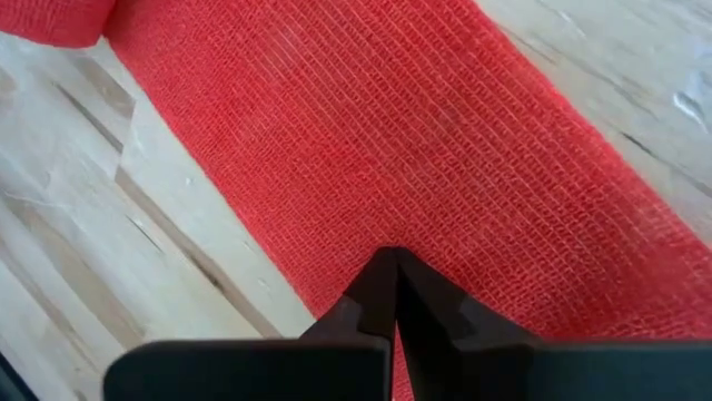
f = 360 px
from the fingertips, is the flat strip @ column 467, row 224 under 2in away yes
